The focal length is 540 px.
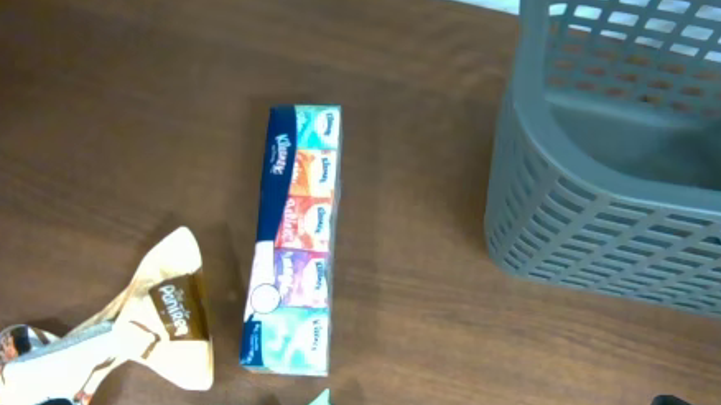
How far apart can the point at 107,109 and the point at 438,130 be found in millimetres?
375

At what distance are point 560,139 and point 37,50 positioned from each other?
2.055 ft

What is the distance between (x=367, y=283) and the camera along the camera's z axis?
1.765 ft

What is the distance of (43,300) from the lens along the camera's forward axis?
522 millimetres

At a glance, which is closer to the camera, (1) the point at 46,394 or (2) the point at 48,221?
(1) the point at 46,394

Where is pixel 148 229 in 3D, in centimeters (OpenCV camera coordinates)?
(-21.7, 2.9, 55.8)

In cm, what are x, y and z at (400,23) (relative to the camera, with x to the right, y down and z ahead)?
(5.2, -22.5, 69.1)

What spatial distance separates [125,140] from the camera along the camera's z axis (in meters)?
0.60

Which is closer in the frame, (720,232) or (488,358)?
(720,232)

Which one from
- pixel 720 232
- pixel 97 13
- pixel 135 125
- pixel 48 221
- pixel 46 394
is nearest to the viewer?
pixel 720 232

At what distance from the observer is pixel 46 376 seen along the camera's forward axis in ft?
1.49

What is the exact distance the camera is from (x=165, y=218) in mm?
564

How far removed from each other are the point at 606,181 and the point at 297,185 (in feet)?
1.01

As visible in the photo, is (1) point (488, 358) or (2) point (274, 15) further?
(2) point (274, 15)

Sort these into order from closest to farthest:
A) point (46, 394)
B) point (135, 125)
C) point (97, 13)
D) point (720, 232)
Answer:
1. point (720, 232)
2. point (46, 394)
3. point (135, 125)
4. point (97, 13)

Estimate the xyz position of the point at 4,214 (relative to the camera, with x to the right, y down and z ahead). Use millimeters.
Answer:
(-365, 13, 561)

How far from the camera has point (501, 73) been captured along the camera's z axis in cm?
66.2

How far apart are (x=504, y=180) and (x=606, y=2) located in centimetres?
22.6

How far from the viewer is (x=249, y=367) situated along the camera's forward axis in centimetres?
49.8

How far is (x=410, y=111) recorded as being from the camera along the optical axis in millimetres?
633

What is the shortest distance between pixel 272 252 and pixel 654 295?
1.177ft

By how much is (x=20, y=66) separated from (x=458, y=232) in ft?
1.76

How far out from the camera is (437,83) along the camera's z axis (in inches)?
25.69
